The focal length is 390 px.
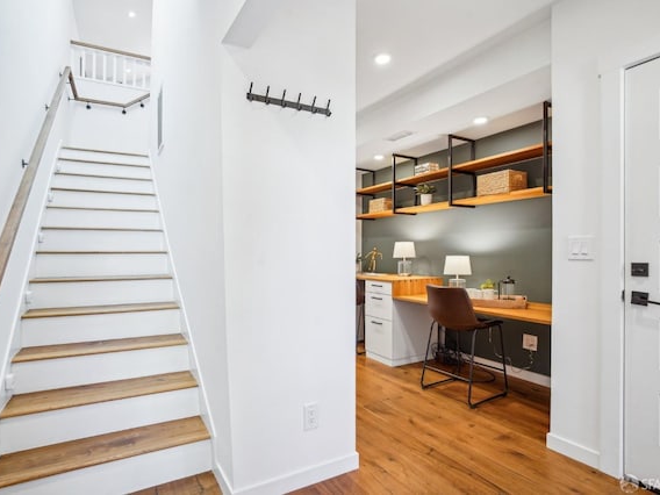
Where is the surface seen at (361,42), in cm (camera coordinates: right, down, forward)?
(23, -150, 284)

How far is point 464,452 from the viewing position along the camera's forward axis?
2.30 metres

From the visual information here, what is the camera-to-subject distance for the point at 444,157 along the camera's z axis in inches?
175

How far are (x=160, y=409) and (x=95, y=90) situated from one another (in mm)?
5201

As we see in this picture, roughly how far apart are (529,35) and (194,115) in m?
2.25

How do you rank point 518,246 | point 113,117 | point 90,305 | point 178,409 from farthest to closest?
point 113,117 > point 518,246 > point 90,305 > point 178,409

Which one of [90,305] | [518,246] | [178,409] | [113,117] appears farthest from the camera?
[113,117]

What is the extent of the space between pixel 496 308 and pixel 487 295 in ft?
1.06

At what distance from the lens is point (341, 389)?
2.08m

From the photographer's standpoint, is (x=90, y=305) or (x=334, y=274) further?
(x=90, y=305)

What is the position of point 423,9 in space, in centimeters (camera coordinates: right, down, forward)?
(59, -149, 244)

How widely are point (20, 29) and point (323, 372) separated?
105 inches

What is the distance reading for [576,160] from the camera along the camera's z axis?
221 centimetres

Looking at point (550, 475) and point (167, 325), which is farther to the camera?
point (167, 325)

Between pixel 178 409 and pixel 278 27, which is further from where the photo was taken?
pixel 178 409

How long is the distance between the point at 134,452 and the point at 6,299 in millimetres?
1067

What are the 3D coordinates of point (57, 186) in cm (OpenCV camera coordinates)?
(-252, -56, 356)

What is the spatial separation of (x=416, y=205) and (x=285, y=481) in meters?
3.35

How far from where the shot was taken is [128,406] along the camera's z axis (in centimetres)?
207

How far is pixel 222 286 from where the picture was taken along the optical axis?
1815 millimetres

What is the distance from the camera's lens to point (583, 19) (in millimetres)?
2185

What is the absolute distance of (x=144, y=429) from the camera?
2.08 meters

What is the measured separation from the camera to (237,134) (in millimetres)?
1781
